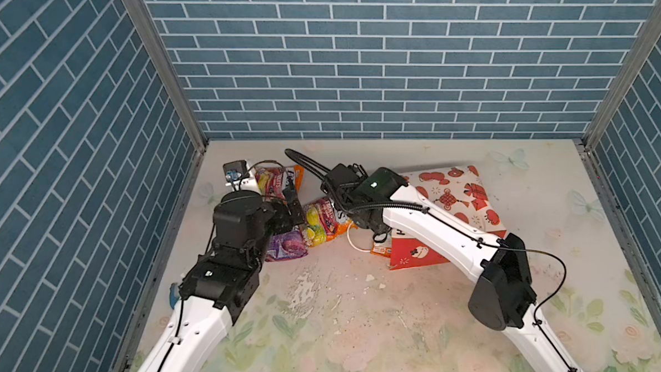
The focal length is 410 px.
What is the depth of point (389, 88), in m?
1.14
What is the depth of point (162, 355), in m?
0.46
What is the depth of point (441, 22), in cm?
99.0
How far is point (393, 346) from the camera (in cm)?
85.9
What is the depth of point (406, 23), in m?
0.99
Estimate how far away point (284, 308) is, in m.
0.91
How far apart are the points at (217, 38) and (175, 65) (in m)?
0.16
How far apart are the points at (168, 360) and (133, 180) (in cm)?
62.0
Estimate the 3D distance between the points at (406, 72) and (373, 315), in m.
0.62
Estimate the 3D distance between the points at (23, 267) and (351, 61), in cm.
79.0
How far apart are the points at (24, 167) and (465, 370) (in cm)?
86.2
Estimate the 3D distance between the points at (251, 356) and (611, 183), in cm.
106.3
